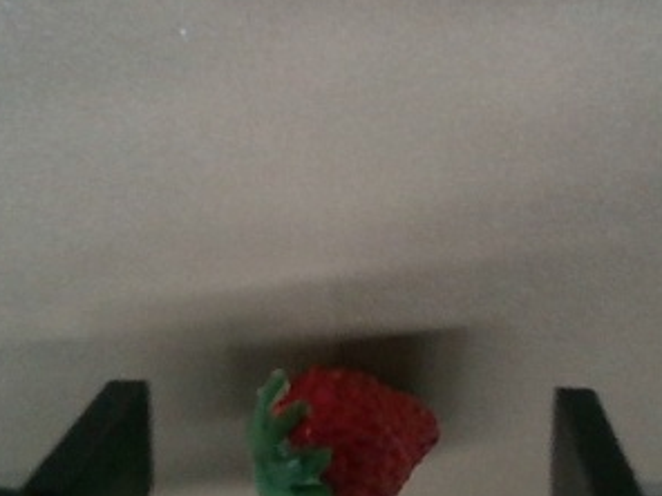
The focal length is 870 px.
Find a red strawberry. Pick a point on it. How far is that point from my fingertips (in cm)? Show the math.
Where the fingertips would meet: pixel (350, 450), depth ≈ 16.4 cm
Red strawberry: pixel (341, 439), depth ≈ 15.4 cm
Ahead = object depth − fingertip depth = 15.4 − 16.4 = -1.0 cm
Right of the fingertips ≈ -0.1 cm
Down from the fingertips ≈ -0.6 cm
Distance = √(ahead² + right² + down²) = √((-1.0)² + (-0.1)² + (-0.6)²) = 1.2 cm
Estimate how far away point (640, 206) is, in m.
0.173
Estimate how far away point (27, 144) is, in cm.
15.7
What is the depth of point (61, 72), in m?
0.154
